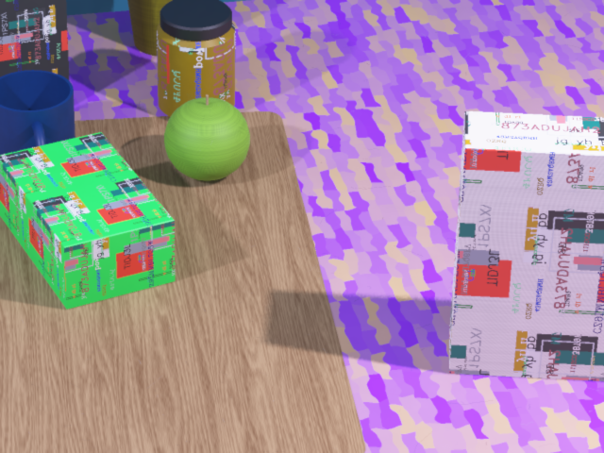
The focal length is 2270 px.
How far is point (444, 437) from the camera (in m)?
1.857
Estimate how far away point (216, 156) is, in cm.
213.8
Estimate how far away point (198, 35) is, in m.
2.213
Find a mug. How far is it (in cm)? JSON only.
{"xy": [35, 109], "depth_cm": 221.5}
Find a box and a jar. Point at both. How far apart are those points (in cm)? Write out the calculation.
Box: pixel (86, 220), depth ~ 199.7 cm
Jar: pixel (194, 53), depth ~ 222.0 cm
Offset in the image plane ~ 18.5 cm
Depth offset = 222.0 - 199.7 = 22.3 cm
Straight-line distance = sqrt(offset in the image plane**2 + depth offset**2) = sqrt(18.5**2 + 22.3**2) = 29.0 cm
